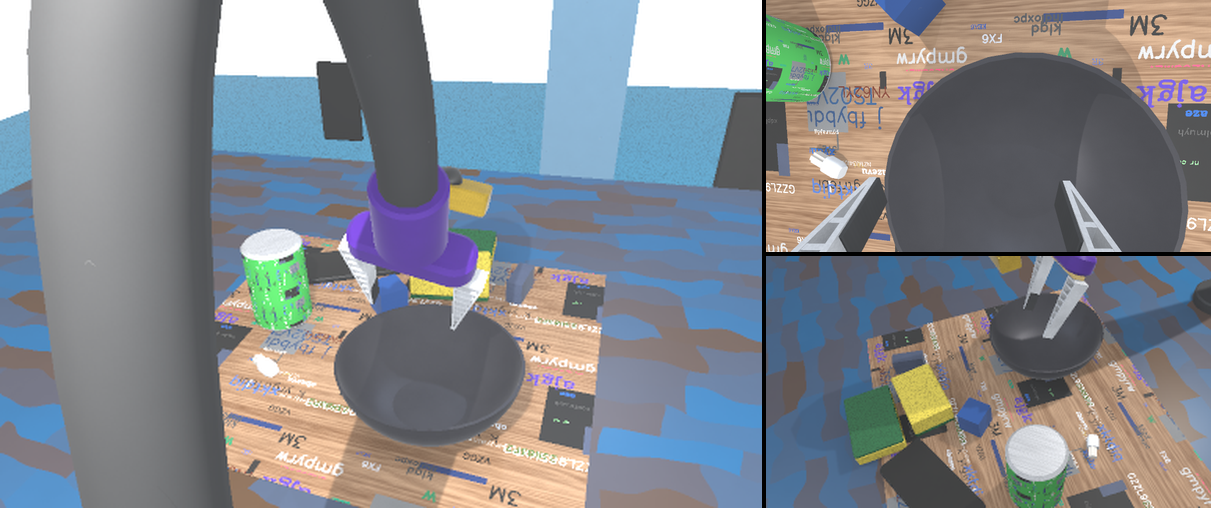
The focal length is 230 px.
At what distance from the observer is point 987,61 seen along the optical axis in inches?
5.42

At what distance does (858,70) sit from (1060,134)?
0.657ft

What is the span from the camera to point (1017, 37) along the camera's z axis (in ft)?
0.639

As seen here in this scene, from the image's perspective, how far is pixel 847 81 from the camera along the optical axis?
23.0 centimetres

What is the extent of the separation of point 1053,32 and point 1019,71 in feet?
0.213

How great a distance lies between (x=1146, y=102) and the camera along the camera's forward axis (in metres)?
0.179

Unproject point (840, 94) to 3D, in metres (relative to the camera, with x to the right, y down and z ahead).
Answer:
(-0.148, -0.031, 0.233)

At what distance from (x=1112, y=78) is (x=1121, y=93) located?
11mm

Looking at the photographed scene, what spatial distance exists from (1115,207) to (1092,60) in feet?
0.383

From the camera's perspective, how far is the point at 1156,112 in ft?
0.585

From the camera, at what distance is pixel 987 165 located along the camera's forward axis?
20.4 cm

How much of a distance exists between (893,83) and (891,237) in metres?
0.156

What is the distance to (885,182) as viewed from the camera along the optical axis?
158 millimetres

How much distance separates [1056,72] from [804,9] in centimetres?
25.6

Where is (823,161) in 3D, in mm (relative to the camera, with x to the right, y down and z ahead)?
(-164, 36, 230)

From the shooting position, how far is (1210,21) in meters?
0.167

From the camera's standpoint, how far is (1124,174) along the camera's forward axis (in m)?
0.161

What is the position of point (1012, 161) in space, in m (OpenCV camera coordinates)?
(0.021, 0.032, 0.200)
